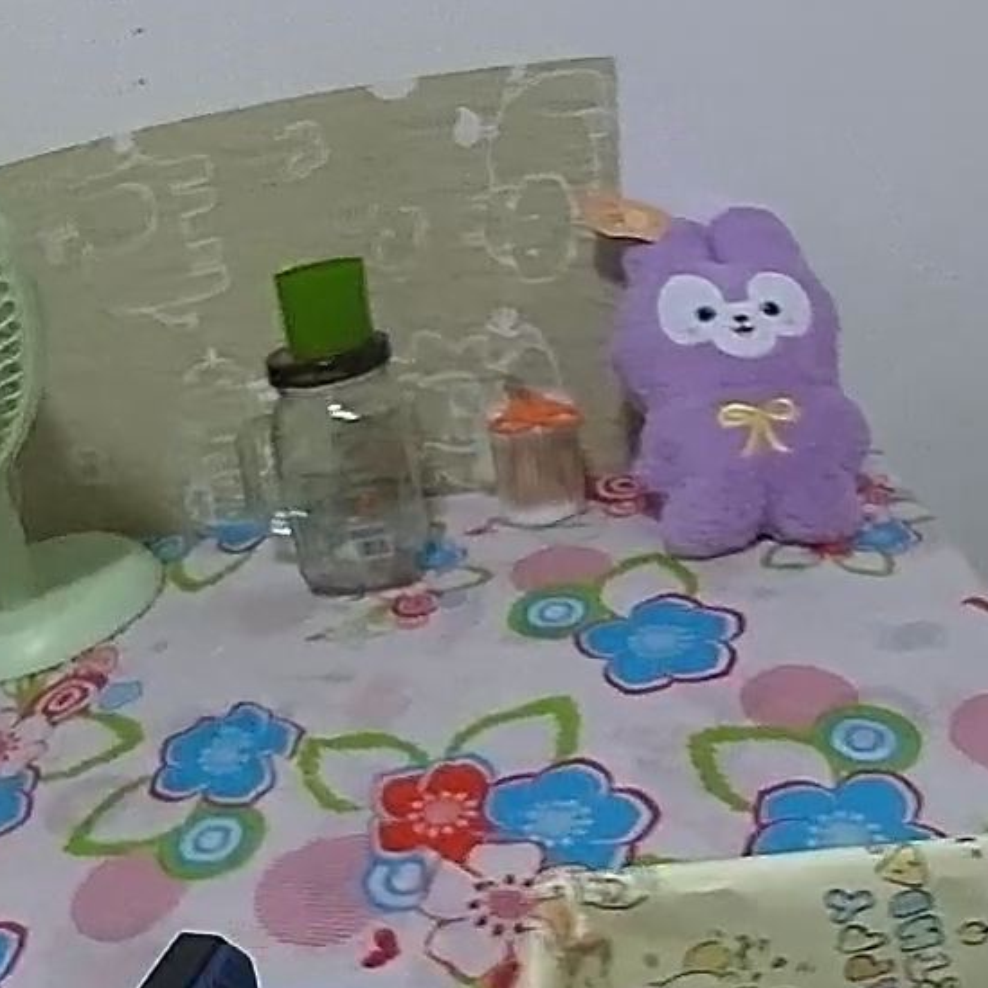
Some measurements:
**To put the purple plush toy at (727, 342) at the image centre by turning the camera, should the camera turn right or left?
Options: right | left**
right

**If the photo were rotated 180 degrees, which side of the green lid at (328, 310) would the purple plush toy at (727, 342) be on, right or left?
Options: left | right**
left

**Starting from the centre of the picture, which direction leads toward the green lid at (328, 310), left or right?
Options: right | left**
left

